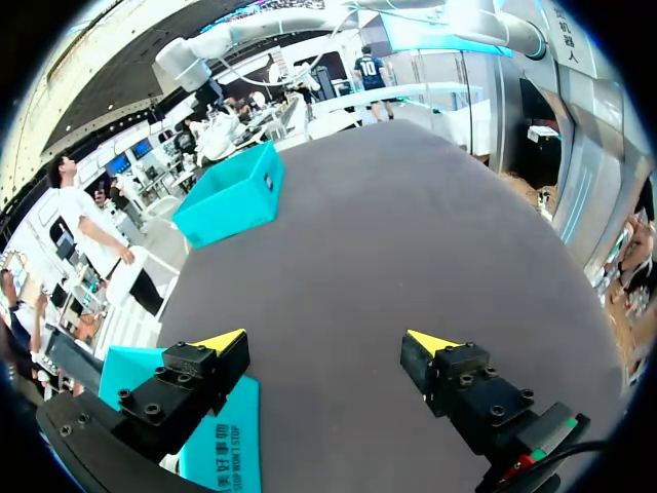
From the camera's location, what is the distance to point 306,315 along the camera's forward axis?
34.7cm

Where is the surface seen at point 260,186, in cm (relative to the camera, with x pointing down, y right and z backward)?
(-16.9, -17.2, -52.8)

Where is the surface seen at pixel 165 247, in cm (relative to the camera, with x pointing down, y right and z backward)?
(-7.1, -248.1, -268.8)

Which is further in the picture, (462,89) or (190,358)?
(462,89)

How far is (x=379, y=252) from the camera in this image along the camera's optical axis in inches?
15.53

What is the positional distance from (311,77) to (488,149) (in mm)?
2773

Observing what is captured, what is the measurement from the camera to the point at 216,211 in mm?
527

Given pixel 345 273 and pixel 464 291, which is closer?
pixel 464 291

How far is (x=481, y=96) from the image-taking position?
5.089 feet

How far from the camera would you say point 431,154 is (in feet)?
1.952

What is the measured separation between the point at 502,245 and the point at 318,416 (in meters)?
0.418

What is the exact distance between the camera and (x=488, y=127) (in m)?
1.341

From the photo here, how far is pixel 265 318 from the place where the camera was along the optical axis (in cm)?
36.5

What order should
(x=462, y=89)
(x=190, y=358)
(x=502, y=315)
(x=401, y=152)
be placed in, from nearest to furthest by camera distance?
(x=190, y=358)
(x=502, y=315)
(x=401, y=152)
(x=462, y=89)

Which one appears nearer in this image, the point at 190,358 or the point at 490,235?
the point at 190,358

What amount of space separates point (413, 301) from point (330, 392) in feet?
0.593

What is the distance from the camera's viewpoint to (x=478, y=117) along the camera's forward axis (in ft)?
4.299

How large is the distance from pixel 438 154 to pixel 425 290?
0.504m

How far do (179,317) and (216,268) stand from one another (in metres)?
0.164

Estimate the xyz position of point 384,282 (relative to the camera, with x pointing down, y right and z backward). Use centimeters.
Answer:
(5.2, 9.5, -34.7)

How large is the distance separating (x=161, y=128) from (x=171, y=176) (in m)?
2.083

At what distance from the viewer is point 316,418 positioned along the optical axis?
0.227 meters

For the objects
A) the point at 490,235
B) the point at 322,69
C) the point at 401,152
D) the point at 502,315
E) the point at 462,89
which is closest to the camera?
the point at 502,315
